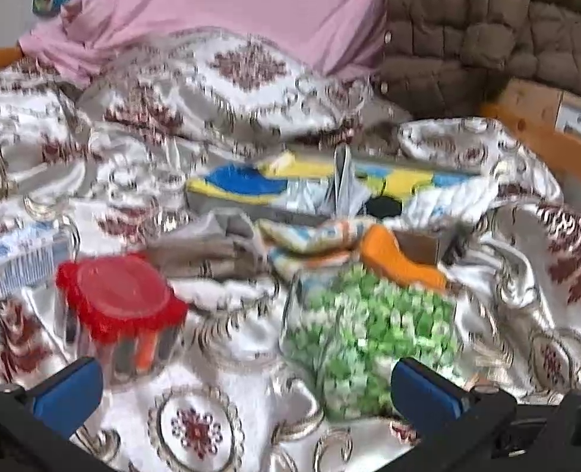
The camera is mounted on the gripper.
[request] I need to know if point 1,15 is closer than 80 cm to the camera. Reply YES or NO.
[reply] NO
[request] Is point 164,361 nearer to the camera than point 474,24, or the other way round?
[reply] point 164,361
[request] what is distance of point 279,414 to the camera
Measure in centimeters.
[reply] 25.2
